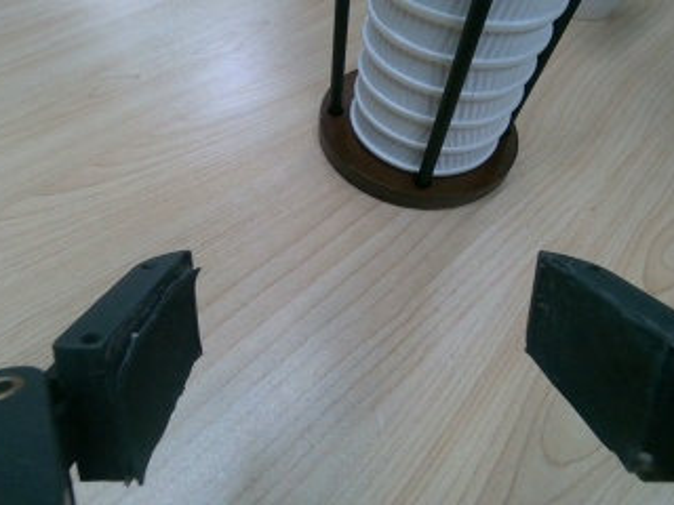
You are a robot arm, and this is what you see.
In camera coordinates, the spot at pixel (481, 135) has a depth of 212 mm.
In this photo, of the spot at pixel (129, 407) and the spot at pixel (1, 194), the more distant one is the spot at pixel (1, 194).
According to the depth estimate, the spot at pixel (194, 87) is 265 mm from the camera.
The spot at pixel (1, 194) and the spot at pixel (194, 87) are 118 mm apart.
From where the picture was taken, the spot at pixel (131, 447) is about 68 mm away.
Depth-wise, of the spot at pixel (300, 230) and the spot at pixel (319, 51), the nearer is the spot at pixel (300, 230).
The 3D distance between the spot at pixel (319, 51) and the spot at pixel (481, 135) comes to 139 mm.
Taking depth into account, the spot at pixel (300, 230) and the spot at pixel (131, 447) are 153 mm apart.
